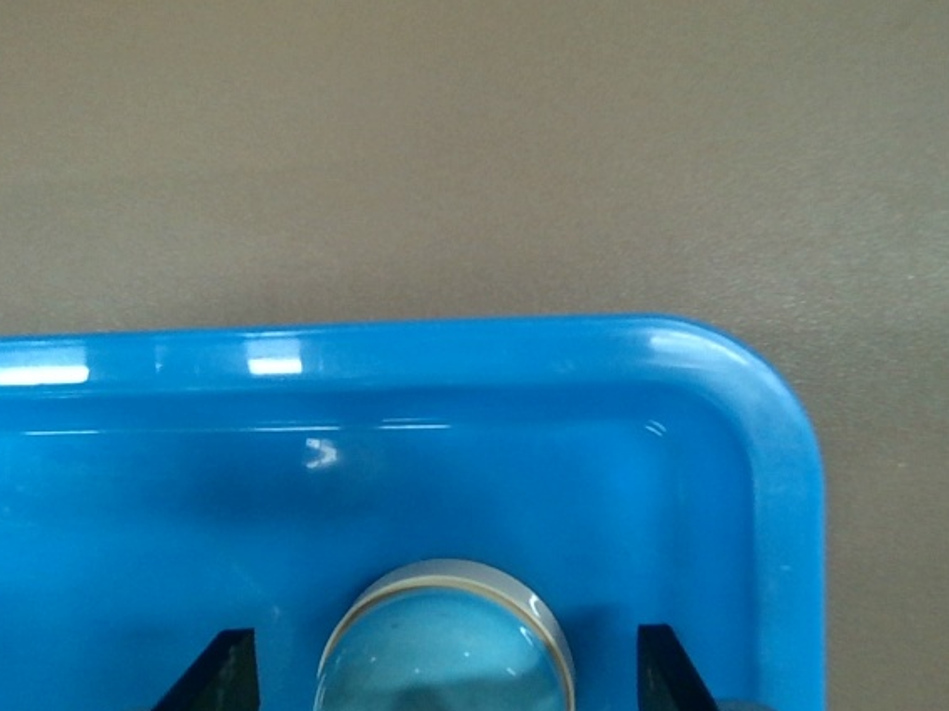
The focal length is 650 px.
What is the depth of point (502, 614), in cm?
14.6
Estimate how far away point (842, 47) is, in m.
0.16
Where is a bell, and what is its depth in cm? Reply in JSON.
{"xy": [444, 676], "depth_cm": 13.5}
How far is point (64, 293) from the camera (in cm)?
17.9
